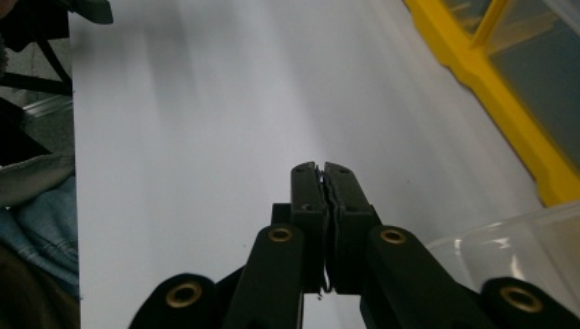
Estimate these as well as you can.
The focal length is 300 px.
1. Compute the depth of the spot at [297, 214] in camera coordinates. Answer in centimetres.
It's 7.5 cm away.
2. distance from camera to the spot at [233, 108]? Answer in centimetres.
Maybe 26.0 cm.
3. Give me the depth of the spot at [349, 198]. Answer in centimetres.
Roughly 8.1 cm from the viewpoint.
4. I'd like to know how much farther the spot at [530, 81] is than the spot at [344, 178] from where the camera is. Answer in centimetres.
8.5 cm, approximately.
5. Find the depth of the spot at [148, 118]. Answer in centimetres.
About 27.3 cm.
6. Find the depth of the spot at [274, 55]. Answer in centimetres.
Roughly 27.4 cm from the viewpoint.
